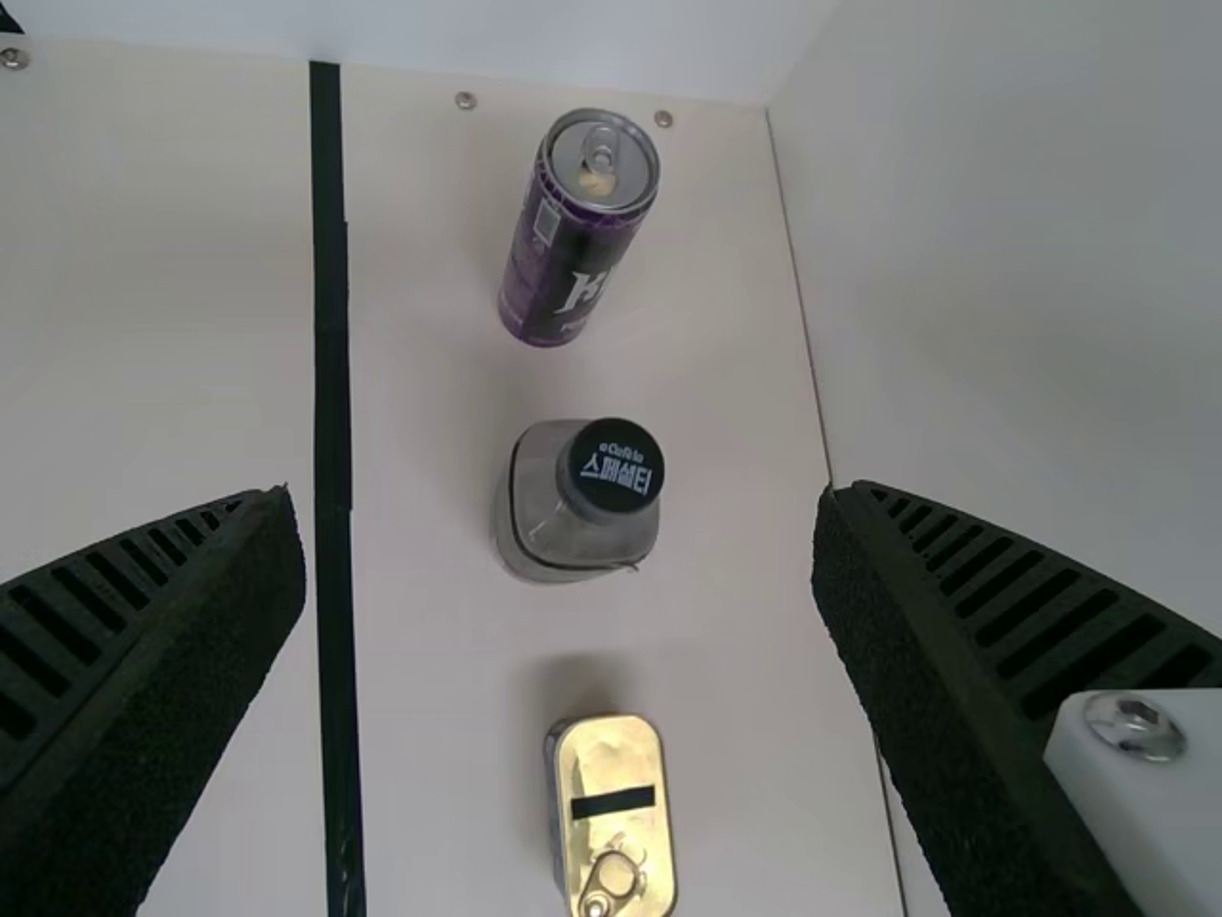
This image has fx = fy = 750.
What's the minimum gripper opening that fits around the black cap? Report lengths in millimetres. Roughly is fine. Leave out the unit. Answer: 37
